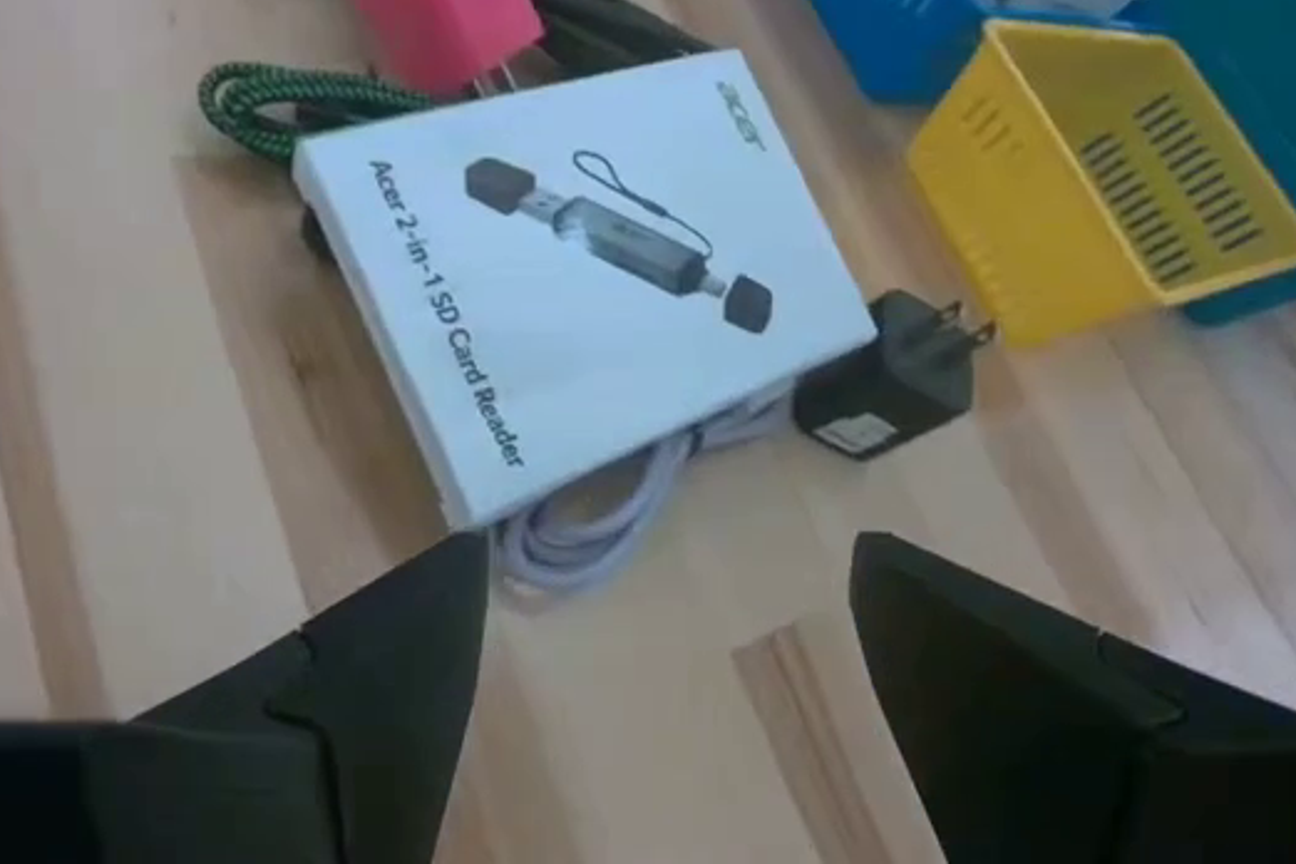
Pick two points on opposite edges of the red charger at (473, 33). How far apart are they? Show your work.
Real size ≈ 4.4 cm
Edge pixels: (373, 33), (542, 33)
Size in the image = 542 - 373 = 169 px
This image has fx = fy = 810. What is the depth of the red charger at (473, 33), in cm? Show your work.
Depth = focal length × real size / size in the image = 810 × 4.4 / 169 = 21.1 cm
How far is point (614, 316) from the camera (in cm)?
17.7
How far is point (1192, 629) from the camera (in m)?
0.288
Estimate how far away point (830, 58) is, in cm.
33.2
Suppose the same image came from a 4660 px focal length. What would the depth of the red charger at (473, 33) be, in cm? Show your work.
Depth = focal length × real size / size in the image = 4660 × 4.4 / 169 = 121.3 cm
